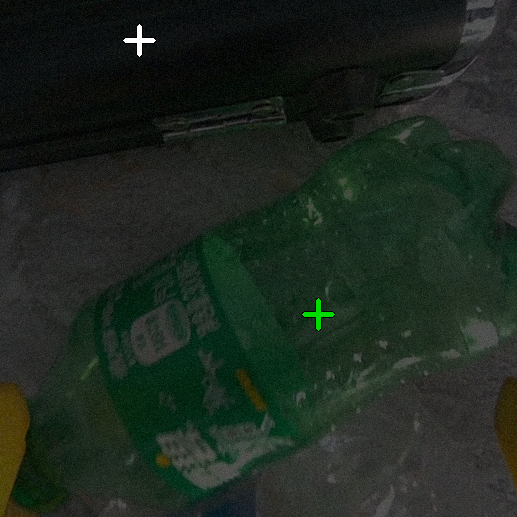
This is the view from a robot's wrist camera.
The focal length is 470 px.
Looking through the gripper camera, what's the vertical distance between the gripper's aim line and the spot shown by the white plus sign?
You need 66 millimetres up.
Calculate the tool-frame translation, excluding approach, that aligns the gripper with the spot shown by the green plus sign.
13 millimetres to the right and 11 millimetres up should do it.
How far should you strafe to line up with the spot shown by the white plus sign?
My estimate is 24 millimetres to the left.
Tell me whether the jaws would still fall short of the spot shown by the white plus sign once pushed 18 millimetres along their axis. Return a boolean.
true
